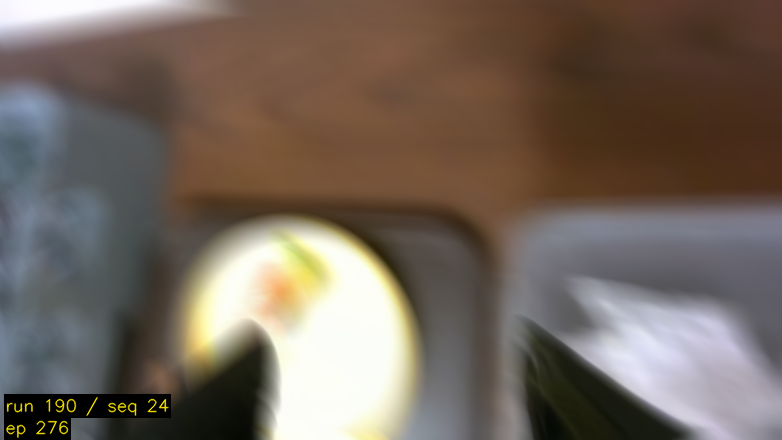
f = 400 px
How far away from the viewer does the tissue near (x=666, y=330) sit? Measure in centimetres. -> 22.2 centimeters.
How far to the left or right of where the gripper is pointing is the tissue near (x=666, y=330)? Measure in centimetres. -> Right 15.8 centimeters.
